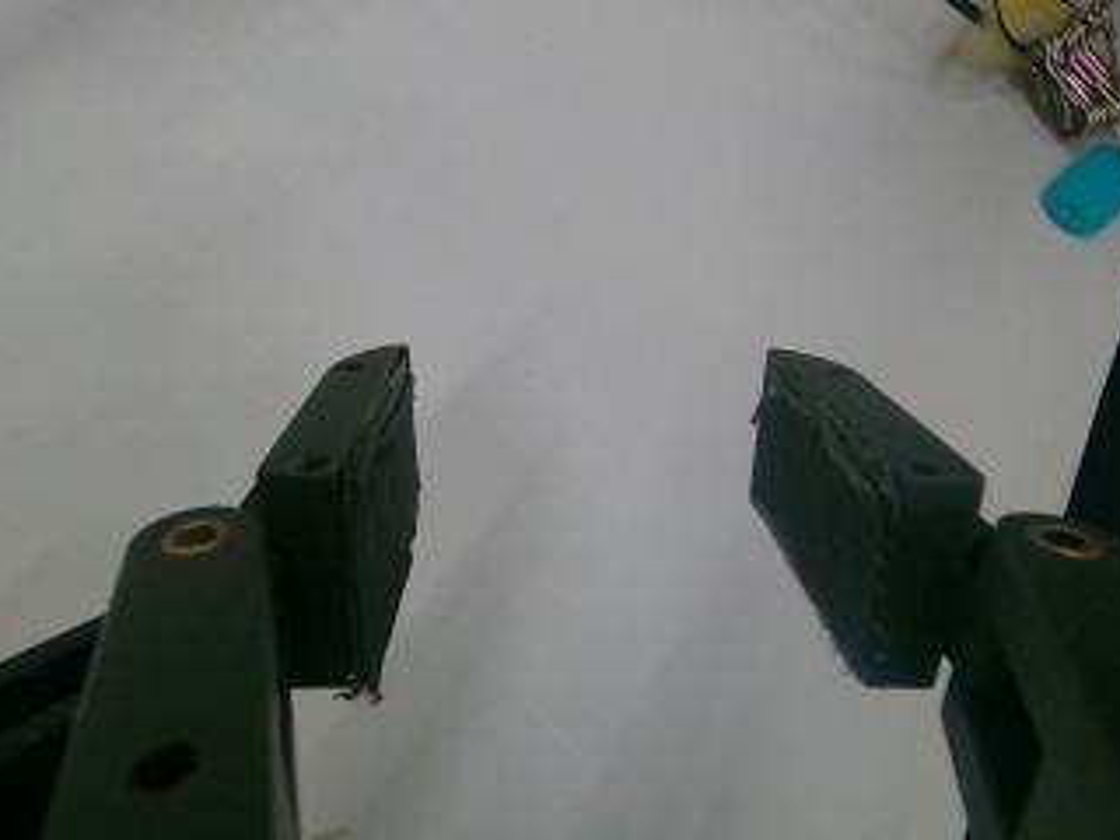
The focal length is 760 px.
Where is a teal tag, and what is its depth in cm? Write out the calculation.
Pixel: (1097, 183)
Edge pixels: (1070, 165), (1117, 212)
Apparent size = sqrt((1117 - 1070)**2 + (212 - 165)**2) = 66 px
Real size ~ 2.2 cm
Distance = focal length * real size / apparent size = 760 * 2.2 / 66 = 25.3 cm
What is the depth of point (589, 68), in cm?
22.8
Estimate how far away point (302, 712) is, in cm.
14.2
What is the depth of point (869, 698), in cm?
16.9
